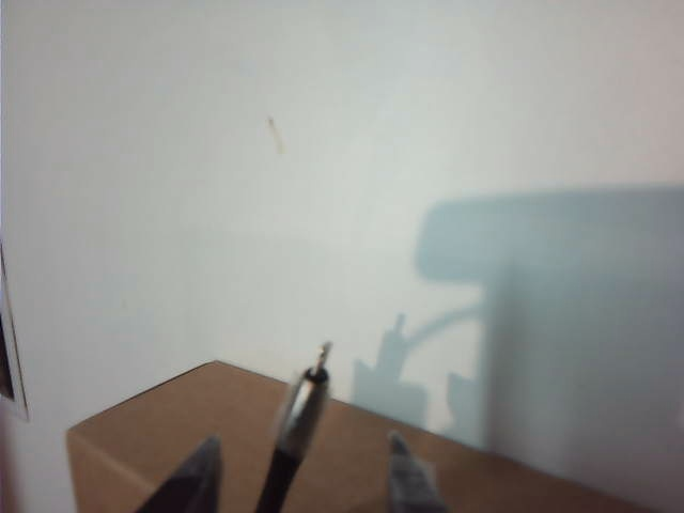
Question: If I'm looking through this camera, how far away is the spot at (x=67, y=342)? Round it.
Answer: About 30 cm

Question: Which object, the spot at (x=351, y=142) or the spot at (x=647, y=137), has more distance to the camera?
Answer: The spot at (x=351, y=142)

Question: What's the camera's distance to the spot at (x=426, y=328)? Round it.
Answer: About 16 cm

